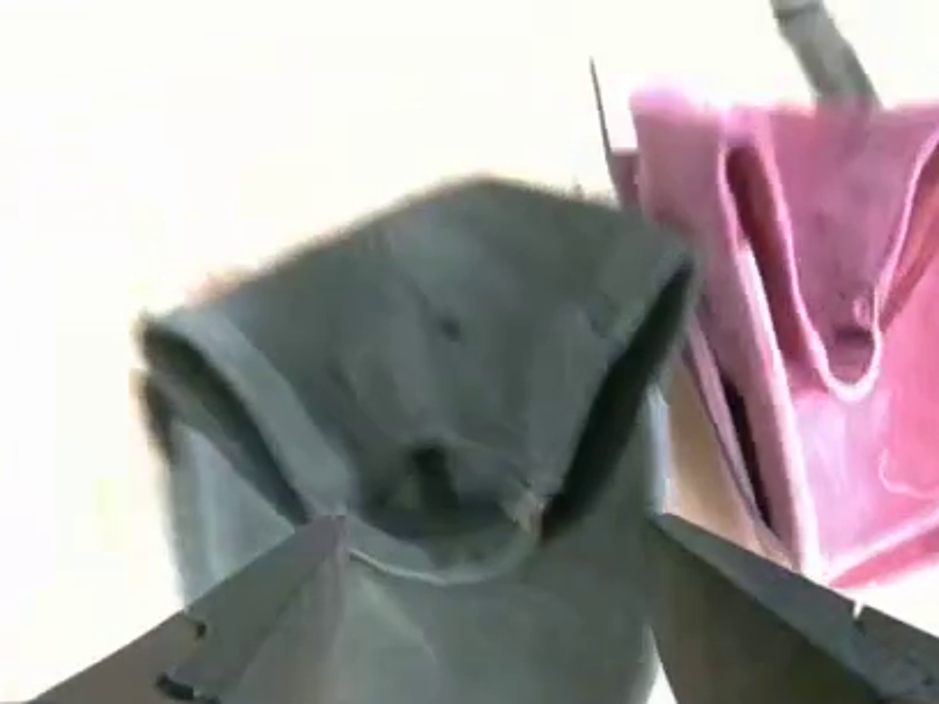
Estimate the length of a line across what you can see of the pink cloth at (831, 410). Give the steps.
Physical span ≈ 21.0 cm
Edge pixels: (802, 111), (848, 584)
Span in pixels = √((848 − 802)² + (584 − 111)²) = 475 px
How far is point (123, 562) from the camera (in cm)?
32.1
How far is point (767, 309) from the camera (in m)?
0.209
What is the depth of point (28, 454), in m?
0.339
